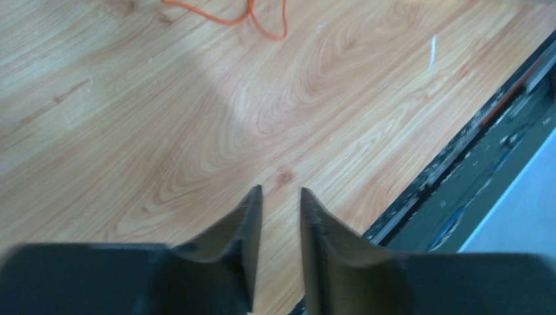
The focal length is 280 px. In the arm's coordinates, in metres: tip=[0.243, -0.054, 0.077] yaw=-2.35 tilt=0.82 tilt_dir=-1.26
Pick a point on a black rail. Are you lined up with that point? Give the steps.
Black rail: pixel (486, 151)
Going straight down, the gripper lands at: (237, 166)
Gap right in the image ≈ 0.351 m
Gap up in the image ≈ -0.011 m (measured in the arm's xy plane; from this camera angle, the point appears above the landing spot)
Image right, in the arm's axes = (cos(yaw), sin(yaw)) = (cos(-2.35), sin(-2.35)) = (-0.703, -0.711)
Image up, in the arm's axes = (-sin(yaw), cos(yaw)) = (0.711, -0.703)
Move = gap right · image right + gap up · image up = 0.351 · (-0.703, -0.711) + (-0.011) · (0.711, -0.703) = (-0.255, -0.242) m
Target = tip + move = (0.243, -0.054) + (-0.255, -0.242) = (-0.012, -0.296) m
Length of the move = √((-0.255)² + (-0.242)²) = 0.352 m
Lined up (within 0.02 m)? 0.352 ≥ 0.02, so no
